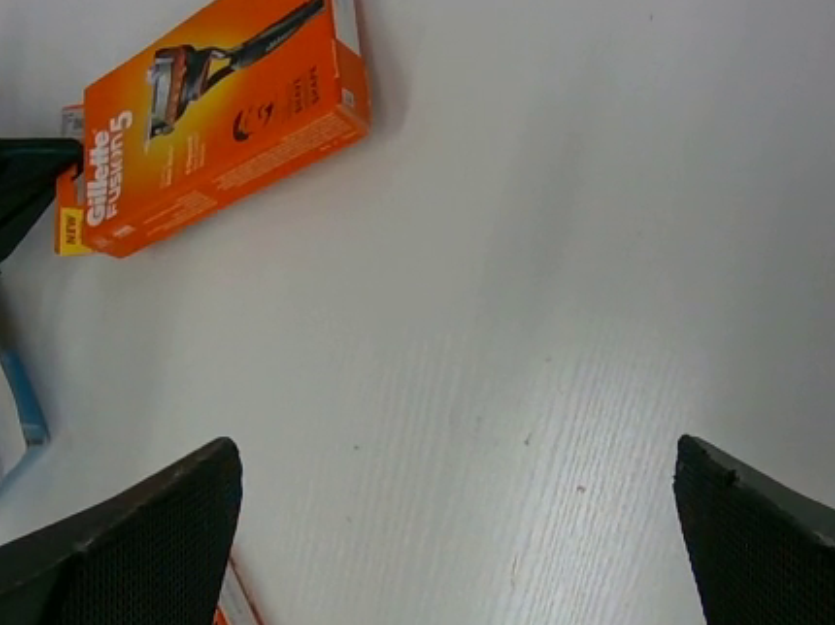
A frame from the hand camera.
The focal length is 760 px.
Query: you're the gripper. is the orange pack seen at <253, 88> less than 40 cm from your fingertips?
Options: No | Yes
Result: Yes
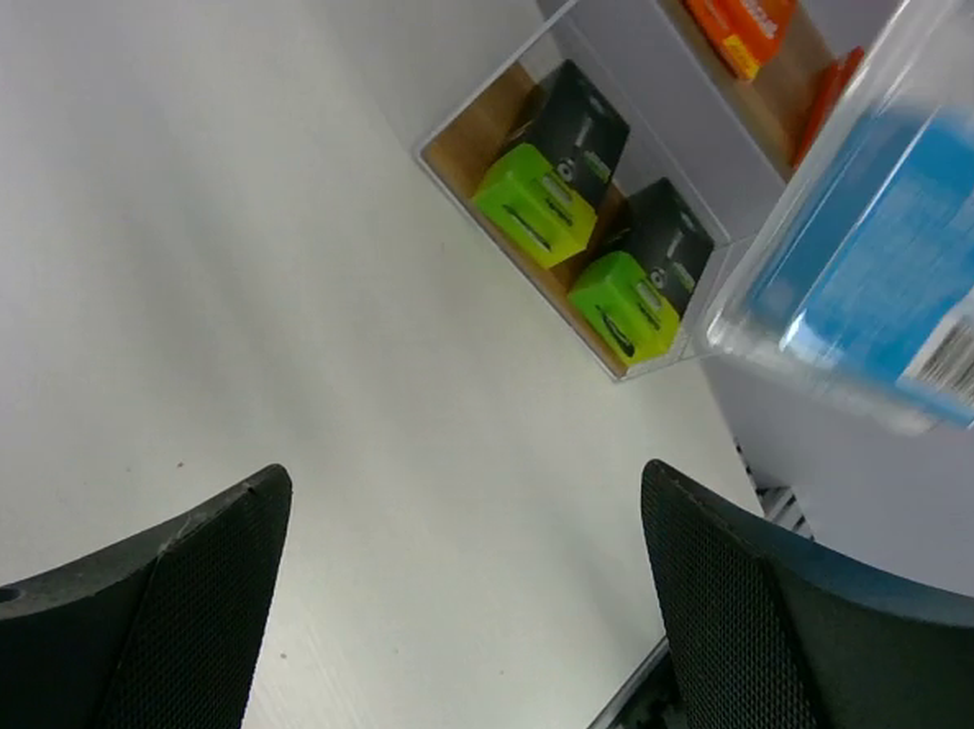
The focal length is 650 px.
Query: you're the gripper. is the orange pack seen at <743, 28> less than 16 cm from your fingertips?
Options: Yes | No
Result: No
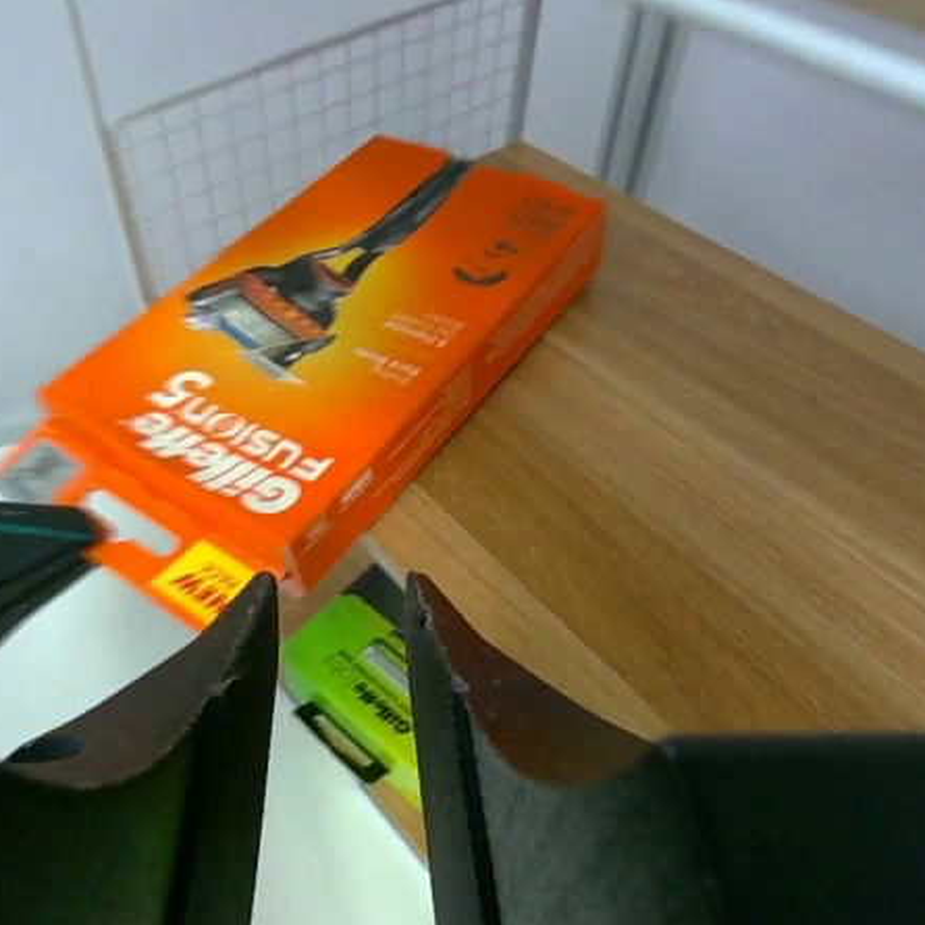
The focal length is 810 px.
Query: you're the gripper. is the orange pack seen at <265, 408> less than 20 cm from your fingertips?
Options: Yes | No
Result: Yes
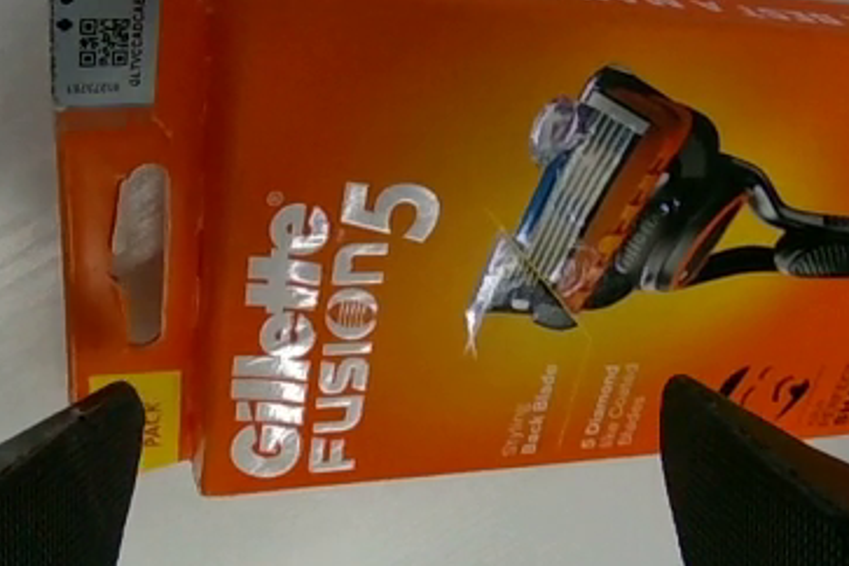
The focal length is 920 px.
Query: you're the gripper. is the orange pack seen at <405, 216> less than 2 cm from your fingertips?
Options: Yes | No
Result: No
